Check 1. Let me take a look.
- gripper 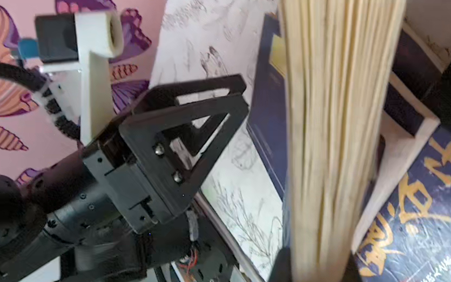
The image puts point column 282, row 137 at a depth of 34.2cm.
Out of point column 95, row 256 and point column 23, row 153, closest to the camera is point column 95, row 256.
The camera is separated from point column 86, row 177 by 29.1cm.
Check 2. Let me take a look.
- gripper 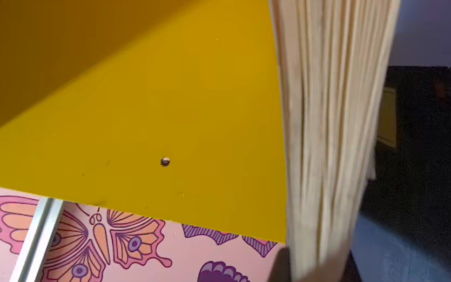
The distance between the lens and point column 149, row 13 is 26.4cm.
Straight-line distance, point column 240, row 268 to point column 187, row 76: 48.0cm.
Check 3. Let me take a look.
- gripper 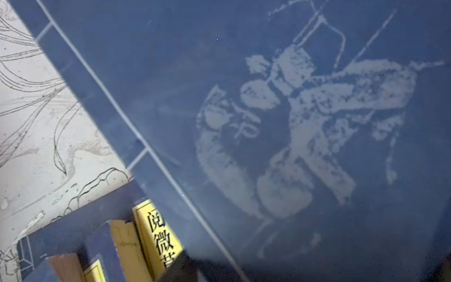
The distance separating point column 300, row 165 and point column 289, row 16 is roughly 3.4cm.
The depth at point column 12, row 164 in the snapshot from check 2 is 27.1cm.
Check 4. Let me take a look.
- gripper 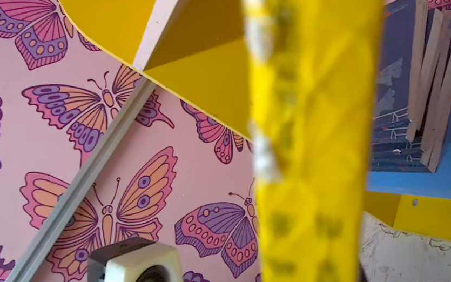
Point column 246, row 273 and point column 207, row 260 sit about 8.6cm from each other.
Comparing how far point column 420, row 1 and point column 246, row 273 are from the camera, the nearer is point column 420, row 1.
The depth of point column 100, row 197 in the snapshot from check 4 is 74.4cm.
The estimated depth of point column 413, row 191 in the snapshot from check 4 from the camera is 32.4cm.
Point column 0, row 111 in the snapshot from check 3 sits 33.4cm from the camera.
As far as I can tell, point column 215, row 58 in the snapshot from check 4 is 44.2cm from the camera.
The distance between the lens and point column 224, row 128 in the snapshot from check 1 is 26.6cm.
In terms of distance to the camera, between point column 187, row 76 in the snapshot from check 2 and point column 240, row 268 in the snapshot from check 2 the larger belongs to point column 240, row 268 in the snapshot from check 2.
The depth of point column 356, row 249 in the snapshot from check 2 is 19.6cm.
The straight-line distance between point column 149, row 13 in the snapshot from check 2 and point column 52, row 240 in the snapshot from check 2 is 46.1cm.
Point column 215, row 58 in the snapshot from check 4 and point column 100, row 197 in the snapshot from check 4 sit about 40.0cm from each other.
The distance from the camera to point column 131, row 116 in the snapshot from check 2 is 27.4cm.
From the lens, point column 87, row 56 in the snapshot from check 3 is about 10.9cm away.
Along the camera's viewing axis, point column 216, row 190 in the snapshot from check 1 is 50.8cm out.
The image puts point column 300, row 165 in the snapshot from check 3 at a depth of 8.7cm.
